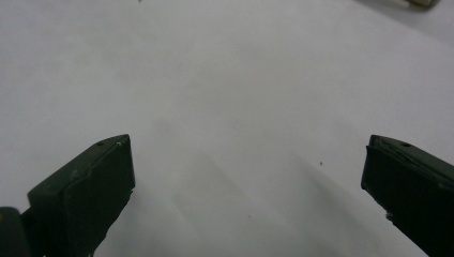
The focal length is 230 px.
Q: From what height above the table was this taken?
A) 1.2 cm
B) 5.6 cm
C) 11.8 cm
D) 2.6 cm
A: C)
